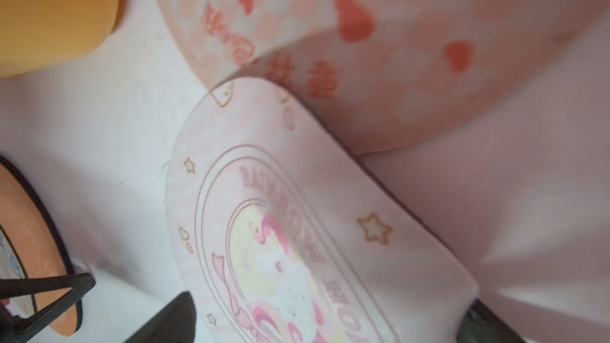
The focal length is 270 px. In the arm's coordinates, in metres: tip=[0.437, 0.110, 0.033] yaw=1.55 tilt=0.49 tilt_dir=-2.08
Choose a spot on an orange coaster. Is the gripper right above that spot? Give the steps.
Orange coaster: at (13, 213)
Spot straight below the gripper: (329, 306)
Gap right in the picture ≈ -0.405 m
Gap up in the picture ≈ -0.061 m (as if seen from straight overhead; perspective puts the point's pixel above the landing spot)
Picture right, in the arm's axes = (cos(yaw), sin(yaw)) = (cos(1.55), sin(1.55)) = (0.021, 1.000)
Picture up, in the arm's axes = (-sin(yaw), cos(yaw)) = (-1.000, 0.021)
Move = gap right · picture right + gap up · picture up = -0.405 · (0.021, 1.000) + (-0.061) · (-1.000, 0.021) = (0.052, -0.406) m
Goal = tip + move = (0.437, 0.110) + (0.052, -0.406) = (0.489, -0.296) m
Length of the move = √(0.052² + (-0.406)²) = 0.409 m
Lined up (within 0.02 m)? 0.409 ≥ 0.02, so no
